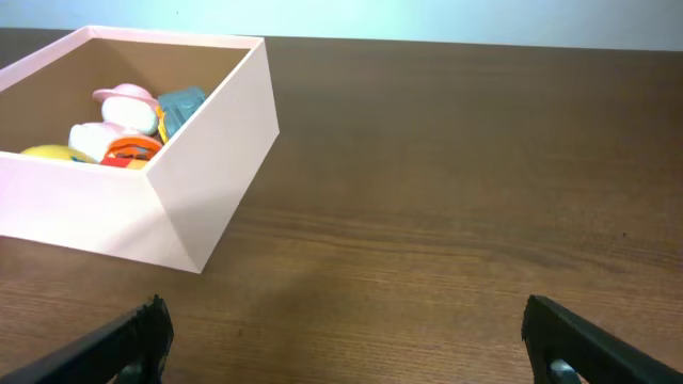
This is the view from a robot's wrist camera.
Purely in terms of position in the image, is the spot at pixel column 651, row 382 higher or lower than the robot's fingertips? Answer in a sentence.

The spot at pixel column 651, row 382 is lower in the image.

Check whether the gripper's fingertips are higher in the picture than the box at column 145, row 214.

No.

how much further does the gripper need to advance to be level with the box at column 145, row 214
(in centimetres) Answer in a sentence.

Measured along the approach axis, the fingertips are short of the box at column 145, row 214 by 11.6 centimetres.

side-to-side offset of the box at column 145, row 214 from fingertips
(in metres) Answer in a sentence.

The lateral move that lines the hand up with the box at column 145, row 214 is 0.121 metres left.

